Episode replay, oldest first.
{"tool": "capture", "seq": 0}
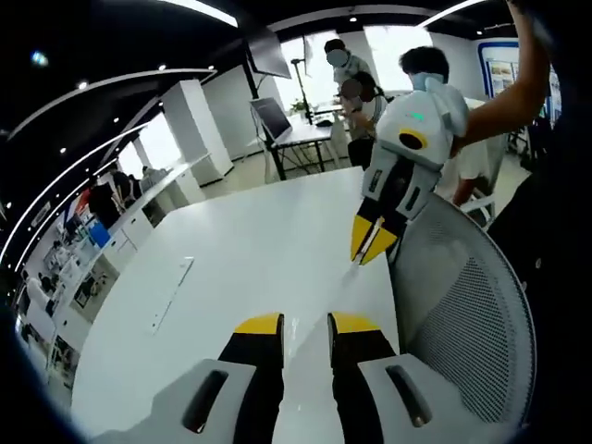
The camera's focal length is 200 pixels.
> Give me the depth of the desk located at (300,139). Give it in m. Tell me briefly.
Estimated at 0.82 metres.
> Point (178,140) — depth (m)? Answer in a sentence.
I'd estimate 3.74 metres.
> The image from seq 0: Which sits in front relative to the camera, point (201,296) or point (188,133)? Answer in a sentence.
Point (201,296) is the nearer one.
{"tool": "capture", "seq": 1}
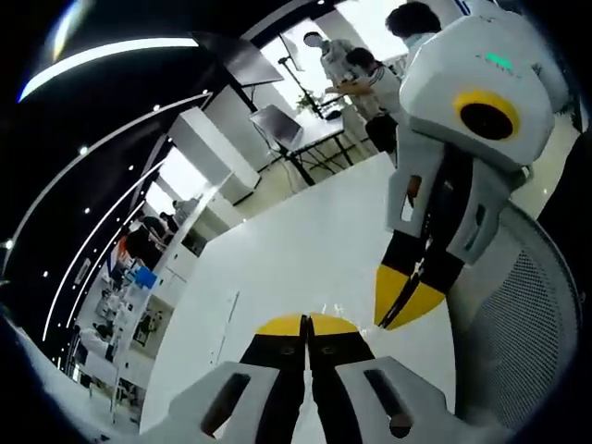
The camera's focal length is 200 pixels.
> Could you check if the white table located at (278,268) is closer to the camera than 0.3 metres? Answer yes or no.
No
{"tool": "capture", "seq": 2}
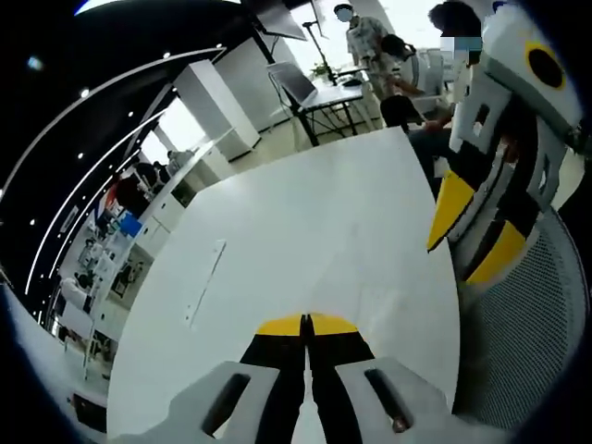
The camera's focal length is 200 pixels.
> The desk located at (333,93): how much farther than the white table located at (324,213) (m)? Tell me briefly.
Estimated 0.29 metres.
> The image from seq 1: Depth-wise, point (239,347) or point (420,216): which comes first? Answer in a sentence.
Point (420,216) is the nearer one.
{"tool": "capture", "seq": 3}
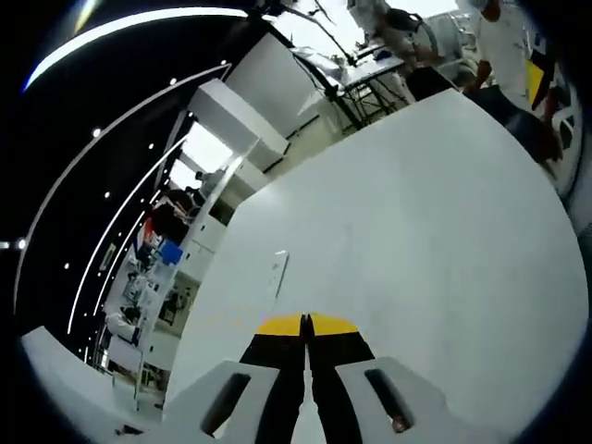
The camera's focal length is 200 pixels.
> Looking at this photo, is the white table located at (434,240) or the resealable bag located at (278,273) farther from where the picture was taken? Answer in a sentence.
It would be the resealable bag.
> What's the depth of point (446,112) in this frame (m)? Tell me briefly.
0.34 metres from the camera.
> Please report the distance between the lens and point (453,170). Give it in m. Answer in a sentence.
The camera is 0.27 metres from point (453,170).
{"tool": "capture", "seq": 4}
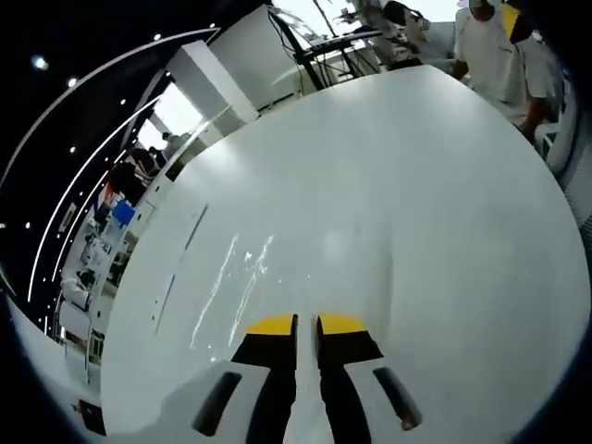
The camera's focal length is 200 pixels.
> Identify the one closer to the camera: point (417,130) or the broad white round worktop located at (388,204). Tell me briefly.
Going with the broad white round worktop located at (388,204).
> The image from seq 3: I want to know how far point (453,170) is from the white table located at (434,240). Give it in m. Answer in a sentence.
I'd say 0.15 metres.
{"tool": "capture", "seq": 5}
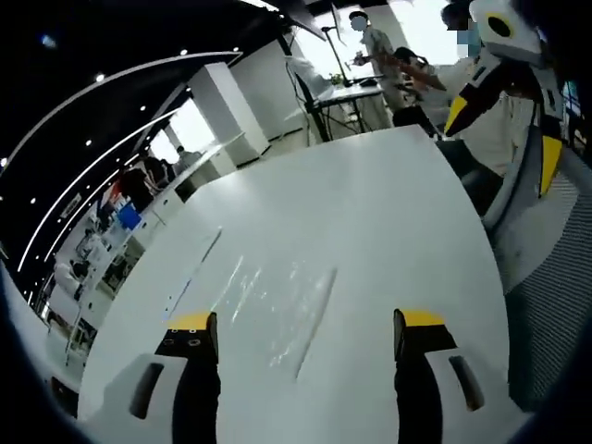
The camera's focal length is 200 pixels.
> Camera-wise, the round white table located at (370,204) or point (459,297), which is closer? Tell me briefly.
Point (459,297), by the look of it.
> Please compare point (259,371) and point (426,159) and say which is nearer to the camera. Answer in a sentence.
Point (259,371) is the nearer one.
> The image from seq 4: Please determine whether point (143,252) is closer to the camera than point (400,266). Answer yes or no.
No
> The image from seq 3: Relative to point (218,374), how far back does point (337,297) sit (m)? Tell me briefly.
by 0.26 metres
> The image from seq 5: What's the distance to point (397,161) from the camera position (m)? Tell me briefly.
Close to 0.41 metres.
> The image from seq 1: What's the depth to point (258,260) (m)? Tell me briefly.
Roughly 0.39 metres.
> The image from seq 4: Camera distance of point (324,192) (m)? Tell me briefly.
0.23 metres, roughly.
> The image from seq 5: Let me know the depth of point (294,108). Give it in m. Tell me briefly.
Depth: 4.16 metres.
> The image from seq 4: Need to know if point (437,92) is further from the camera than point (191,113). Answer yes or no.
No
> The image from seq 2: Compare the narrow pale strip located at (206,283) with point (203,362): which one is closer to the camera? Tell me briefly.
Should be point (203,362).
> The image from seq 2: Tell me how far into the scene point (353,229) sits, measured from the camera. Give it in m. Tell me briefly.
Roughly 0.39 metres from the viewpoint.
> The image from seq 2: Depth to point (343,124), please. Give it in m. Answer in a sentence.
The camera is 2.71 metres from point (343,124).
